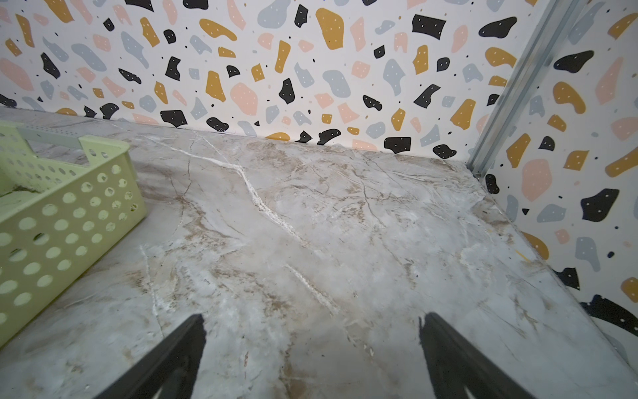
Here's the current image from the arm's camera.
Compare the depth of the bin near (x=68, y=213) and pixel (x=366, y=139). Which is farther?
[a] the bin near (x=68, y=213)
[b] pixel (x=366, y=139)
b
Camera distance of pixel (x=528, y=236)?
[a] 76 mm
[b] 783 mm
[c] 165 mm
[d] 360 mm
d
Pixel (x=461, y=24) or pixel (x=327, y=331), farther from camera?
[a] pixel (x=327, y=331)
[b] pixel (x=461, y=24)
b
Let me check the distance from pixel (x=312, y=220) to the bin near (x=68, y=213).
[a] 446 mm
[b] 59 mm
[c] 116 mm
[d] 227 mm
d
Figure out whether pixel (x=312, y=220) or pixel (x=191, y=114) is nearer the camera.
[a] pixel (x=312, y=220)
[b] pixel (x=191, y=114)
a
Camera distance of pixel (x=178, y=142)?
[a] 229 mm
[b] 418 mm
b
